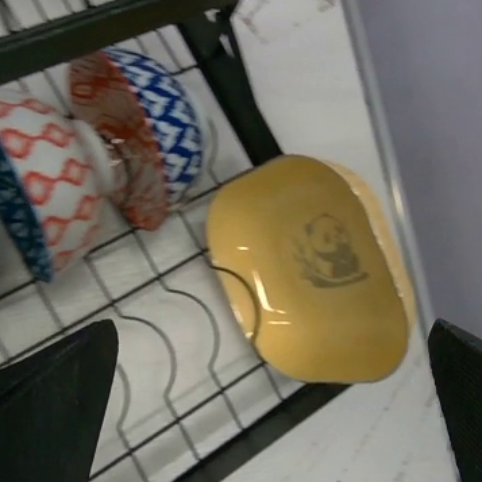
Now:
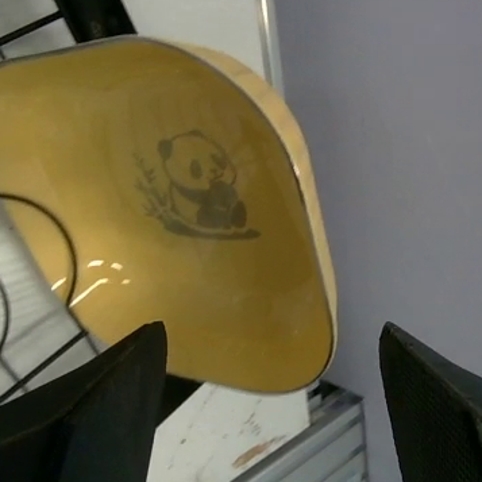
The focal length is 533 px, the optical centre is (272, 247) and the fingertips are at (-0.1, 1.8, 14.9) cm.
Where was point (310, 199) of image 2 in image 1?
[386, 241]
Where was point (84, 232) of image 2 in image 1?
[262, 291]
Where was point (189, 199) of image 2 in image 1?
[325, 259]
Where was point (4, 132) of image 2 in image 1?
[221, 227]
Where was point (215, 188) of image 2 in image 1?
[339, 248]
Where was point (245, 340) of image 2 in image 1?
[359, 355]
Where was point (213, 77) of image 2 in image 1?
[332, 175]
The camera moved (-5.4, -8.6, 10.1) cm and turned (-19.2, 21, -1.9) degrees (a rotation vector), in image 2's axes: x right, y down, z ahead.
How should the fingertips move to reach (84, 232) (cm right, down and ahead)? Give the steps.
In image 1: (262, 291)
Lens distortion: small
Corrected for the turn = (262, 291) rotated by (19.2, -21, 1.9) degrees = (52, 99)
Disparity in y = 99 - 232 = -133 px
Pixels from centre = 99 - 247 = -148 px
Depth = (focal length · move down - pixels from centre · move ahead) / disparity = (533 · (-8.6) - (-148) · 10.1) / (-133) = (-4583.8 - (-1494.8)) / (-133) = -3089 / (-133) = 23.2 cm
Right of the camera = (x - centre x) · depth / focal length = (84 - 272) · 23.2 / 533 = -8.2 cm
Down from the camera = (y - centre y) · depth / focal length = (232 - 247) · 23.2 / 533 = -0.7 cm
From the fingertips = (right, down, depth) - fingertips = (-8.2, -0.7, 23.2) - (-0.1, 1.8, 14.9) = (-8.1, -2.5, 8.3) cm
Is that point where the fingertips would close? no
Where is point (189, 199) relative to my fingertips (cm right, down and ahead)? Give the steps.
In image 1: (325, 259)
Lens distortion: small
Corrected for the turn = (325, 259) rotated by (19.2, -21, 1.9) degrees = (124, 68)
Disparity in y = 68 - 199 = -131 px
Pixels from centre = 68 - 247 = -179 px
Depth = (focal length · move down - pixels from centre · move ahead) / disparity = (533 · (-8.6) - (-179) · 10.1) / (-131) = (-4583.8 - (-1807.9)) / (-131) = -2775.9 / (-131) = 21.2 cm
Right of the camera = (x - centre x) · depth / focal length = (189 - 272) · 21.2 / 533 = -3.3 cm
Down from the camera = (y - centre y) · depth / focal length = (199 - 247) · 21.2 / 533 = -1.9 cm
From the fingertips = (right, down, depth) - fingertips = (-3.3, -1.9, 21.2) - (-0.1, 1.8, 14.9) = (-3.2, -3.7, 6.3) cm
Is that point where the fingertips would close? no
